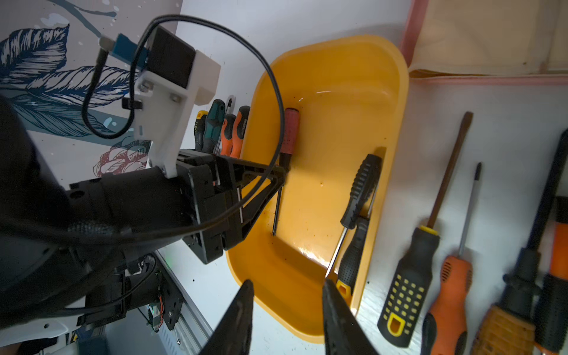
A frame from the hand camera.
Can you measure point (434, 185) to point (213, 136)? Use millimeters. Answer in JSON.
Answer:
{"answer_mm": 324}
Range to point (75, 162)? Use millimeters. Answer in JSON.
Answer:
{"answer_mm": 510}
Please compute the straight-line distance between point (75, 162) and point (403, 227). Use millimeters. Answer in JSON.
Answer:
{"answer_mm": 730}
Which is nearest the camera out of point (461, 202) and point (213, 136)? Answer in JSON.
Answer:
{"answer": "point (461, 202)"}
